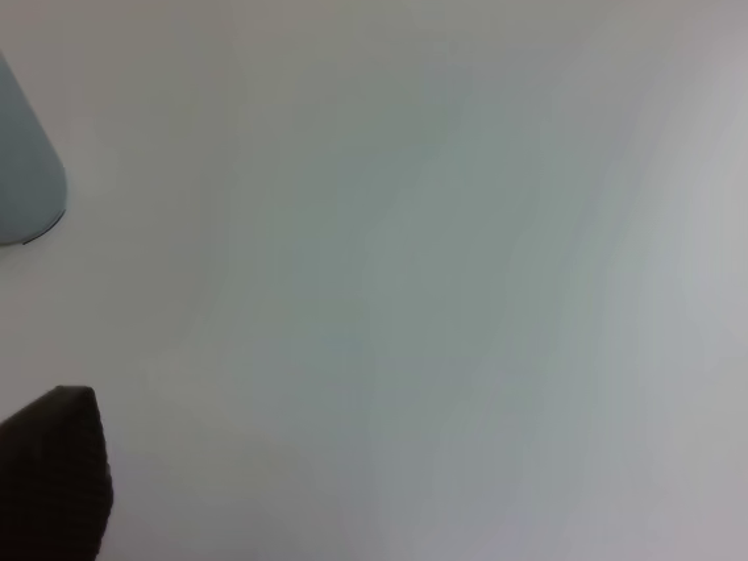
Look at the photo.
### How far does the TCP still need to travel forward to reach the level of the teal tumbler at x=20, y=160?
0.296 m.

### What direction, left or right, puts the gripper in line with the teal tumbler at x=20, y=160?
Left.

